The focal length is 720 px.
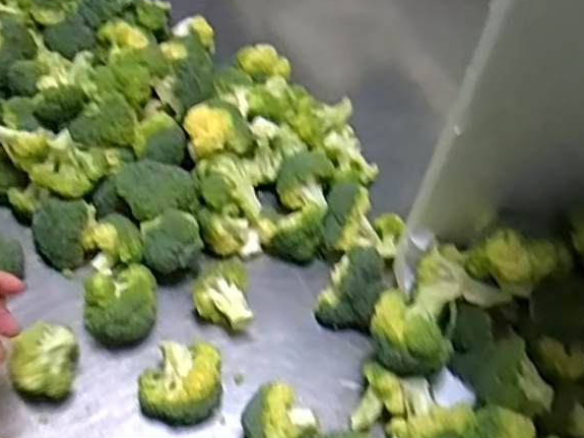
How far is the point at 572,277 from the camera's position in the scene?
0.478 meters

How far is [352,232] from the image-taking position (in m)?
0.584

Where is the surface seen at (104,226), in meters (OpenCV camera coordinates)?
(-0.147, 0.006, 0.552)

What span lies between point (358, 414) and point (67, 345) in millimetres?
208

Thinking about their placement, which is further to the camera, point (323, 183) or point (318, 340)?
point (323, 183)

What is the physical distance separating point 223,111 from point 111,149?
0.100 metres

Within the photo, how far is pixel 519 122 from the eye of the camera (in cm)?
50.5

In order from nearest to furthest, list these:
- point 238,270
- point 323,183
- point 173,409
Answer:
1. point 173,409
2. point 238,270
3. point 323,183

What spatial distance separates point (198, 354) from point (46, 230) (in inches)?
6.26

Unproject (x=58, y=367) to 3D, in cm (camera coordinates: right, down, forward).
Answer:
(-16.1, 10.2, 48.2)

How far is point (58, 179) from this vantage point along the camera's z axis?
1.793 ft

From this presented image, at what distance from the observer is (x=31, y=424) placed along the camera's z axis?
1.598ft

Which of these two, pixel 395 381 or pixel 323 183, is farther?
pixel 323 183

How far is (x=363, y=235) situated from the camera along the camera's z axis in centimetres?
59.1

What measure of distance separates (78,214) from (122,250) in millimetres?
45

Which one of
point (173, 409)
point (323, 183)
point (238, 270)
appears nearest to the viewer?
point (173, 409)

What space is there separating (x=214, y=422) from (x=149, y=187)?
0.589 ft

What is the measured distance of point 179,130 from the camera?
0.619 meters

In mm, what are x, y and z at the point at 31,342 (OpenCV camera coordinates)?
(-179, 86, 481)

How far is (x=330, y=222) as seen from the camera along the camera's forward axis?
1.939ft

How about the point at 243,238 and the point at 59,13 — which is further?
the point at 59,13

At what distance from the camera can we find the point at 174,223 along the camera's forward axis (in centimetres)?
53.8

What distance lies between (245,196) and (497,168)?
191mm
